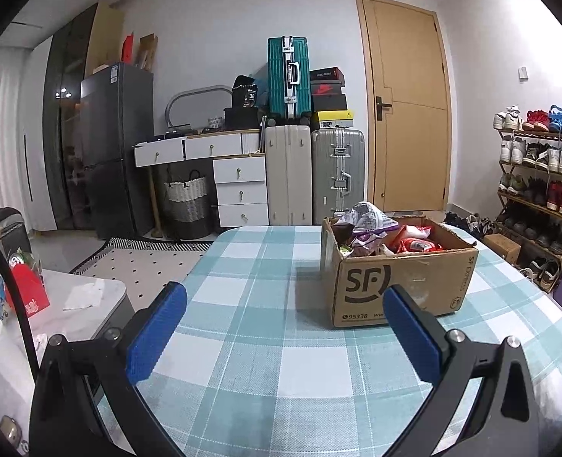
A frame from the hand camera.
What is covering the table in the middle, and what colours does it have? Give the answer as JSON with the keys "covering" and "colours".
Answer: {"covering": "checked tablecloth", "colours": ["blue-green", "white"]}
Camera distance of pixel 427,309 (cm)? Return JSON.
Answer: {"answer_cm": 29.2}
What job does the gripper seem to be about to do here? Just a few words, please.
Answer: Possibly picking packets from a box
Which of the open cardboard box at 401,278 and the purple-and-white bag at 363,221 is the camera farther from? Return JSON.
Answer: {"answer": "purple-and-white bag"}
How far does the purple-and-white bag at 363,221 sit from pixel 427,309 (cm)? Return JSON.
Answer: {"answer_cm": 17.9}
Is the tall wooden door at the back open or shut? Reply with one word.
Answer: Shut
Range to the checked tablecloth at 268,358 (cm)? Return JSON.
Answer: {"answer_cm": 28.2}
